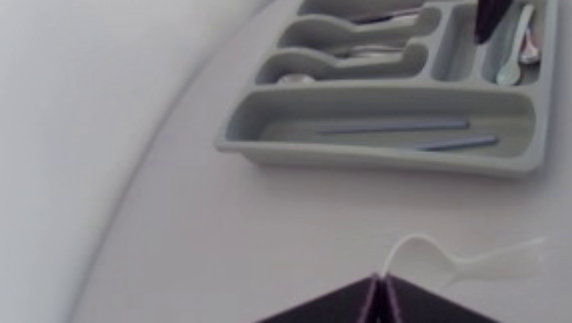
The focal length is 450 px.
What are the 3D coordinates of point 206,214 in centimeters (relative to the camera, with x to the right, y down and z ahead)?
(-10.1, 6.5, 55.9)

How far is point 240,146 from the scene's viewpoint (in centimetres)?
49.6

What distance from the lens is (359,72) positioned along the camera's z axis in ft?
1.732

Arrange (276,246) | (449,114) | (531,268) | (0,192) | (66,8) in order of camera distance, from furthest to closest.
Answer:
(66,8) → (0,192) → (276,246) → (449,114) → (531,268)

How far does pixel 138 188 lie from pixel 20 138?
20.7 centimetres

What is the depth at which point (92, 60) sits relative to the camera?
26.87 inches

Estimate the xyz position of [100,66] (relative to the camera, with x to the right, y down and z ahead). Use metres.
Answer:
(-0.311, -0.153, 0.694)

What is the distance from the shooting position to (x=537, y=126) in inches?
13.01

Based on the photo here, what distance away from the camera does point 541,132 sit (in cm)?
32.6

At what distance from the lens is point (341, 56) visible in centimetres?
57.7

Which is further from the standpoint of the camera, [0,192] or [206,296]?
[0,192]

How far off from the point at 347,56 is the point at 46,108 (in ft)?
1.489

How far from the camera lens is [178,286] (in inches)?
20.27

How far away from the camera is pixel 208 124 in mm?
681

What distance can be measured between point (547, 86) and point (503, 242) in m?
0.147

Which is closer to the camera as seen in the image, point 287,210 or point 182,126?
point 287,210

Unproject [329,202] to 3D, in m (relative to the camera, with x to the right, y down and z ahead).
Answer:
(0.044, 0.041, 0.455)

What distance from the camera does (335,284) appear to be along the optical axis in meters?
0.398

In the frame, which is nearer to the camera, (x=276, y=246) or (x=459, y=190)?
(x=459, y=190)

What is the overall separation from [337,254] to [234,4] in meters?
0.681

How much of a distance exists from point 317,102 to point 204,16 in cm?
46.8

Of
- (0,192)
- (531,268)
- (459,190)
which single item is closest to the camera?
(531,268)

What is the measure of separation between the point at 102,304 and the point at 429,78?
1.701 feet
